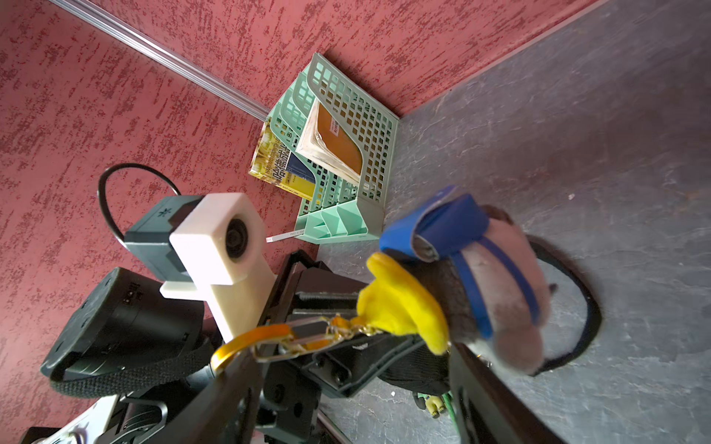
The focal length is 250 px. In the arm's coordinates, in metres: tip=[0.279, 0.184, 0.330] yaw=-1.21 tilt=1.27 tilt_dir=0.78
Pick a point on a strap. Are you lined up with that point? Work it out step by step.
Strap: at (107, 384)
Going straight down, the gripper lands at: (597, 387)
Offset right in the picture ≈ -0.143 m
Offset up in the picture ≈ -0.007 m
Picture right, in the arm's axes = (cos(yaw), sin(yaw)) = (cos(-1.21), sin(-1.21)) = (0.353, -0.936)
Picture up, in the arm's axes = (-sin(yaw), cos(yaw)) = (0.936, 0.353)
Move = offset right × picture right + offset up × picture up = -0.143 × (0.353, -0.936) + (-0.007) × (0.936, 0.353) = (-0.057, 0.131) m
Goal = tip + move = (0.279, 0.184) + (-0.057, 0.131) = (0.222, 0.315) m
Length of the move = √((-0.057)² + 0.131²) = 0.143 m
Lined up (within 0.02 m)? 0.143 ≥ 0.02, so no
